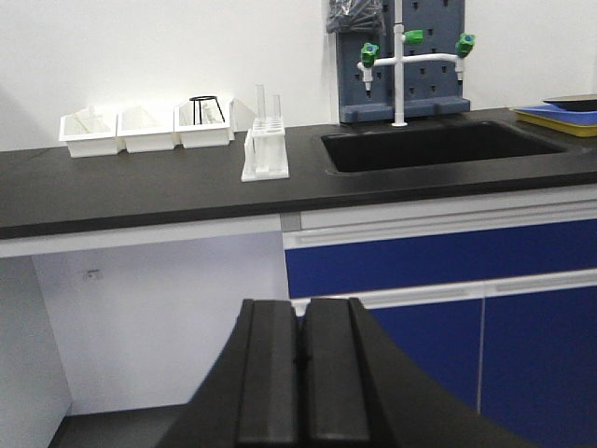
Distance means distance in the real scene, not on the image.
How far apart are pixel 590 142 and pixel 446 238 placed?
1.411 feet

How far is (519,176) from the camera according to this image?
83.7 cm

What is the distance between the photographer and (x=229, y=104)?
1.33m

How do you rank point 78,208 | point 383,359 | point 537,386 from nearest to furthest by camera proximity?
point 383,359, point 78,208, point 537,386

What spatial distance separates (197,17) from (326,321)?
1471mm

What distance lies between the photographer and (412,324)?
0.93 meters

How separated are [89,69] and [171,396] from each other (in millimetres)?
1029

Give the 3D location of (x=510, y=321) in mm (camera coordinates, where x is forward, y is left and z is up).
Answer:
(941, -430, -229)

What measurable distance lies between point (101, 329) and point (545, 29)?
163.1cm

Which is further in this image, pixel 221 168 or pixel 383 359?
pixel 221 168

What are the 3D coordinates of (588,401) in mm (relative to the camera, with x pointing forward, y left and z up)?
(1012, -632, -422)

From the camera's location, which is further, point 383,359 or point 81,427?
point 81,427

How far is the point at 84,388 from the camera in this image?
4.480 feet

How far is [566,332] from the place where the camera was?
37.62 inches

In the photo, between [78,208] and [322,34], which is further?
[322,34]

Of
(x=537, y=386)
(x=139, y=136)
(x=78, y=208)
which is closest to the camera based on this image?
(x=78, y=208)

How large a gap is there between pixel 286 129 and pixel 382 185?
0.69m

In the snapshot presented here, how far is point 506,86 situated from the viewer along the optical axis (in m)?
1.54

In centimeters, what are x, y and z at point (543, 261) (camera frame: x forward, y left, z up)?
(91.0, -47.9, -10.5)

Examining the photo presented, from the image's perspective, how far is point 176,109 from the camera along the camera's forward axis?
1.32 metres

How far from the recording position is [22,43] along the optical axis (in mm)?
1410

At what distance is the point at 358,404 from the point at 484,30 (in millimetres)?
1624

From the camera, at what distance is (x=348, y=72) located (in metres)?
1.45
